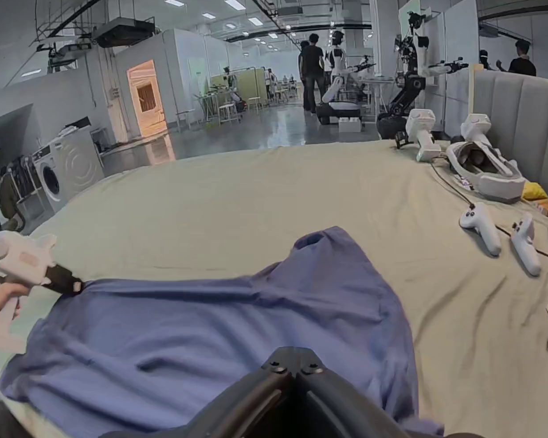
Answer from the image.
Hey, which is nearer the camera, the surface at (232,80) or the surface at (487,329)?
[A] the surface at (232,80)
[B] the surface at (487,329)

[B] the surface at (487,329)

Hey, which is nearer the camera, the surface at (453,162) or the surface at (295,326)?
[A] the surface at (295,326)
[B] the surface at (453,162)

[A] the surface at (295,326)

From the camera, how far is the surface at (433,294)?
[A] 30 cm
[B] 62 cm

[A] 30 cm

is the surface at (347,100) further away than 800 cm from cam
[A] No
[B] Yes

[A] No

Distance of the surface at (414,308) from camera < 12 cm?
[A] Yes
[B] No

[B] No

How long would a straight line from the surface at (414,308) to the surface at (347,100) be?
[A] 234 cm
[B] 426 cm
[C] 776 cm

[B] 426 cm

